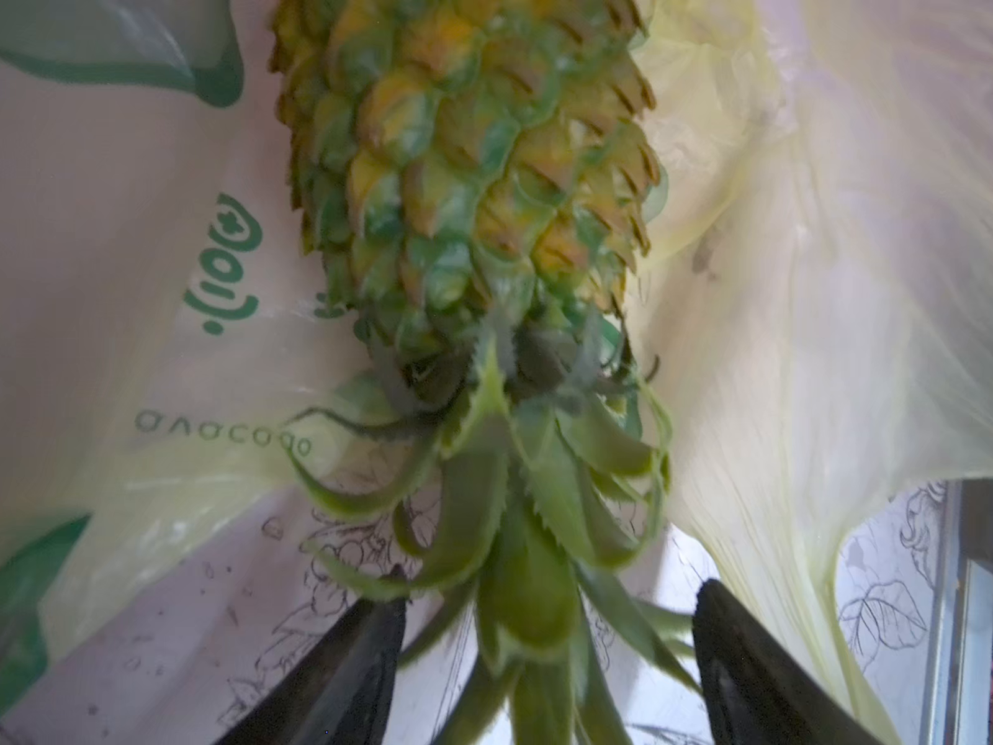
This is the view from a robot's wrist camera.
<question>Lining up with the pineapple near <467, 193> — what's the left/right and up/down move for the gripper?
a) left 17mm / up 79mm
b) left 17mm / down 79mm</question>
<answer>a) left 17mm / up 79mm</answer>
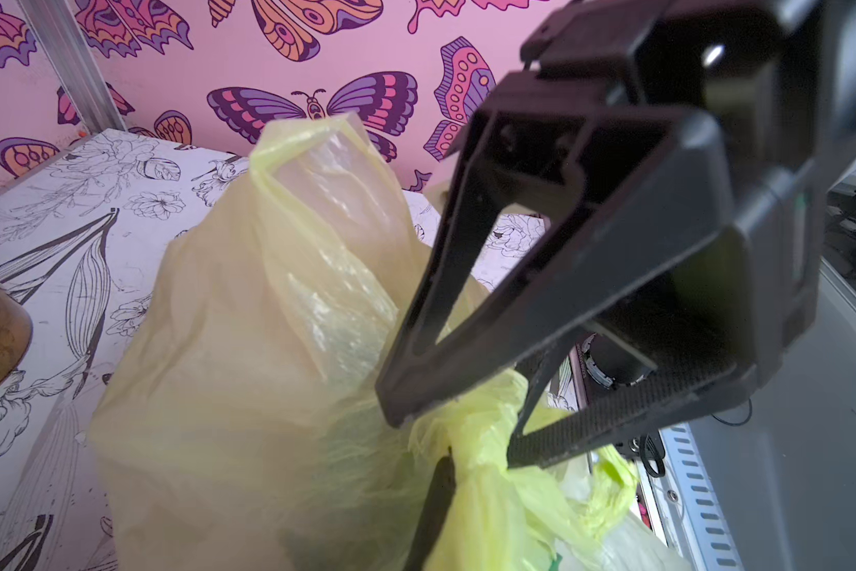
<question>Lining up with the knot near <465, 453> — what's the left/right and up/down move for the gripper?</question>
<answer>right 1mm / up 10mm</answer>
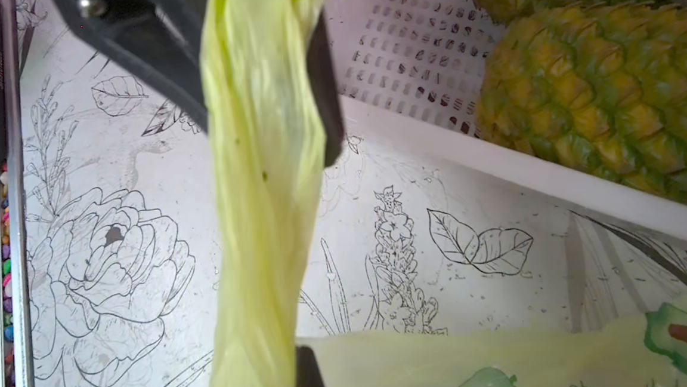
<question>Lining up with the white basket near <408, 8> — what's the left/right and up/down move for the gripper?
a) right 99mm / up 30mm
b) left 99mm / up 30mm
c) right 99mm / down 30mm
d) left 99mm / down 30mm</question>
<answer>a) right 99mm / up 30mm</answer>
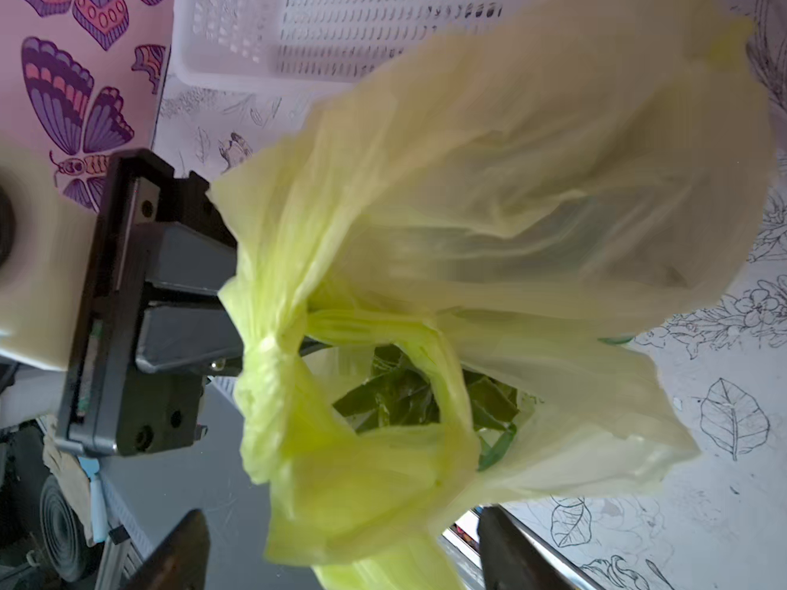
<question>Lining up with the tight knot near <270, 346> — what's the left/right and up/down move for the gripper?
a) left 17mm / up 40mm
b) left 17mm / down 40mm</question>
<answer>a) left 17mm / up 40mm</answer>
